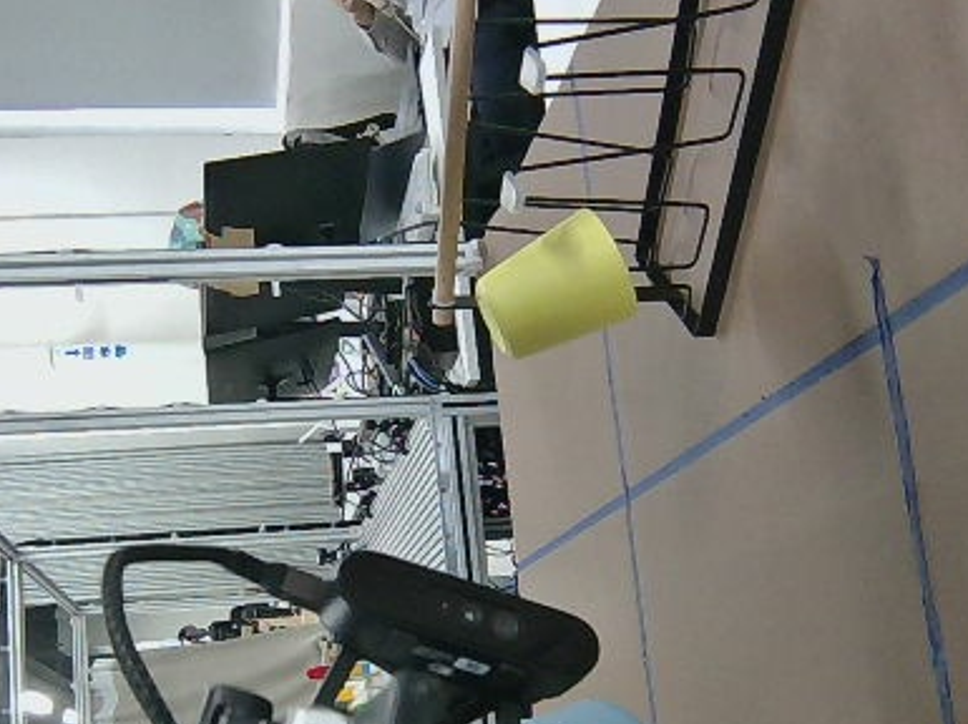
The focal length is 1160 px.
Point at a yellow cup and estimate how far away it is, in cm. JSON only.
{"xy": [561, 287], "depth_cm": 72.2}
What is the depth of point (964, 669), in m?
0.543
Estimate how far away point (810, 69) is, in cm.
63.7
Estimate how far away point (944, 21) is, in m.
0.522
